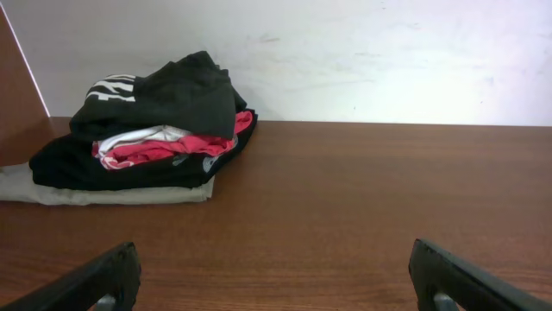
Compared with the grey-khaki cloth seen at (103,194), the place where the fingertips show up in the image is lower.
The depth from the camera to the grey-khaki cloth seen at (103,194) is 37.9cm.
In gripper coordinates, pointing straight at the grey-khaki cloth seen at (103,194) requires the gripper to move down.
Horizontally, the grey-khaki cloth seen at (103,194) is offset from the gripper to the left.
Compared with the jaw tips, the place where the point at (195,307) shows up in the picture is lower.
